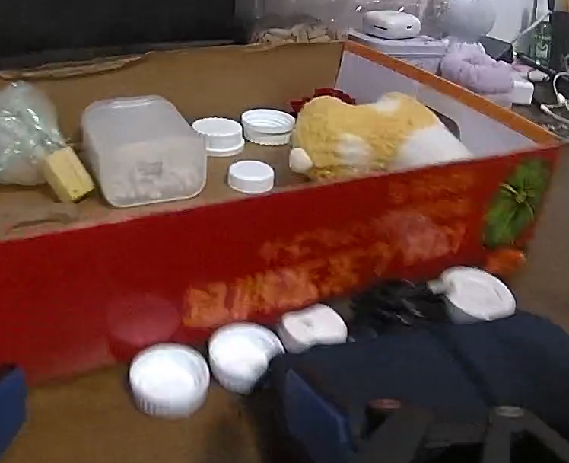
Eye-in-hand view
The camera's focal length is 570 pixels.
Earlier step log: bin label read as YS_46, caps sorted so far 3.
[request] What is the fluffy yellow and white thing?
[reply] A plush toy
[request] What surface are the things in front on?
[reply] They are on a brown tabletop.
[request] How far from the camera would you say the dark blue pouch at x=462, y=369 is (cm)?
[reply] 20.0
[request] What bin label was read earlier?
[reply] YS_46
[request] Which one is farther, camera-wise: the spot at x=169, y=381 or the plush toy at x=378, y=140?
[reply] plush toy
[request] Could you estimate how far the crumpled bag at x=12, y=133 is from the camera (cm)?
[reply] 30.9
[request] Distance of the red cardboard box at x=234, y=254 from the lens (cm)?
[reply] 21.6
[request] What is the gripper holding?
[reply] Nothing that can be clearly seen
